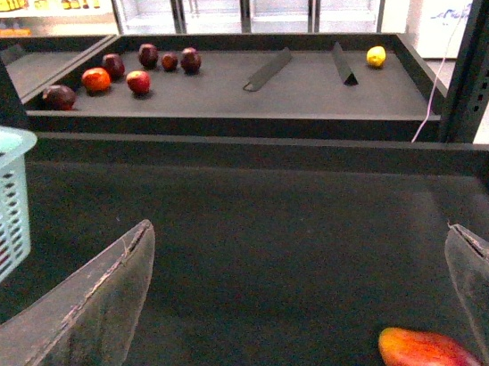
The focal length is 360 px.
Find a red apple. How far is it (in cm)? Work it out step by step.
Location: (138, 80)
Opposite edges: (138, 70), (138, 94)
Span in pixels = 94 − 70 = 24 px
Real span ≈ 7.6 cm
Distance from the camera = focal length × real span ÷ span in pixels = 360 × 7.6 ÷ 24 = 114.0 cm
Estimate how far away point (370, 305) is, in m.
0.529
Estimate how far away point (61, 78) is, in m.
1.115
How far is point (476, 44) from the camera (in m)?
0.701
